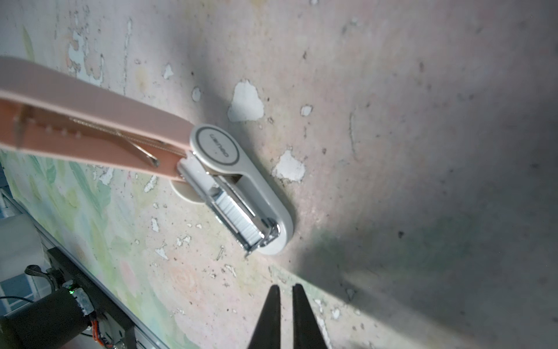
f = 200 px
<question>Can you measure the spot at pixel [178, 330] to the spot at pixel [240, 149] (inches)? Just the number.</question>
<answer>7.6</answer>
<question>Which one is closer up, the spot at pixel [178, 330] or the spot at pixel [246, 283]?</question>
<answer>spot at pixel [246, 283]</answer>
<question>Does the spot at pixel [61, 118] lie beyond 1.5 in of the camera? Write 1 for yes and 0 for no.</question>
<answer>1</answer>
